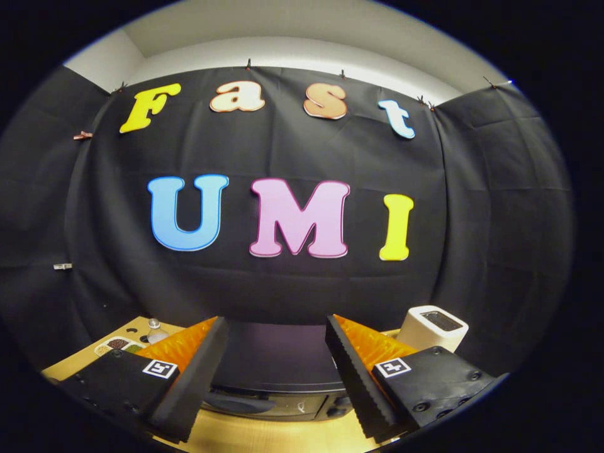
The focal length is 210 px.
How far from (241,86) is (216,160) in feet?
1.508

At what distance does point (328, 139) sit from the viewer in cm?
74.9

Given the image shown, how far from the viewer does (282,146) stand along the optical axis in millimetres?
723

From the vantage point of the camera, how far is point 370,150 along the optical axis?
773mm

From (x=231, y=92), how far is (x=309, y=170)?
56.4cm

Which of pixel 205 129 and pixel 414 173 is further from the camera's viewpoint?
pixel 414 173

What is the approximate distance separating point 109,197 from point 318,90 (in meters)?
1.098

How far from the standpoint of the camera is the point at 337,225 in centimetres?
74.3

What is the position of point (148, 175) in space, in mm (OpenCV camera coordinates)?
(-613, -249, 643)

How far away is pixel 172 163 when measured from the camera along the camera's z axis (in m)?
0.660

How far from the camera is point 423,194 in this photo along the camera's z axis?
2.644 feet

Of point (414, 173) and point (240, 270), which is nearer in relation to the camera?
point (240, 270)

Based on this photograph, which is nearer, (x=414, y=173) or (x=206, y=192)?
(x=206, y=192)

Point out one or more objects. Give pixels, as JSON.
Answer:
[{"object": "wooden table", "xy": [270, 437]}, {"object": "small clear bottle", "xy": [155, 330]}, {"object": "handle", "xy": [238, 402]}, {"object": "black toaster oven", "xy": [276, 371]}]

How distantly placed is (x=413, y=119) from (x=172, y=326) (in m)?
1.588

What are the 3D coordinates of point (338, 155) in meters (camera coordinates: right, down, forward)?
(0.147, -0.317, 0.752)

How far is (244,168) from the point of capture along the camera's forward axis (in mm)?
702

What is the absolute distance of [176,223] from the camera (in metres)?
0.663
